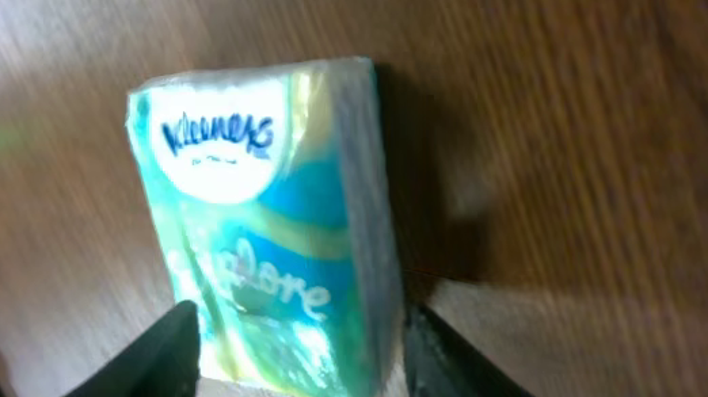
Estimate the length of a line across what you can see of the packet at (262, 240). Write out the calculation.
Physical size: about 5.0 cm
Edge pixels: (164, 253), (389, 225)
Apparent size = sqrt((389 - 164)^2 + (253 - 225)^2) = 227 px
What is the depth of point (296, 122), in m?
0.074
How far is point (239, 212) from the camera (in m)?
0.083
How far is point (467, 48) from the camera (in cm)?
8.9
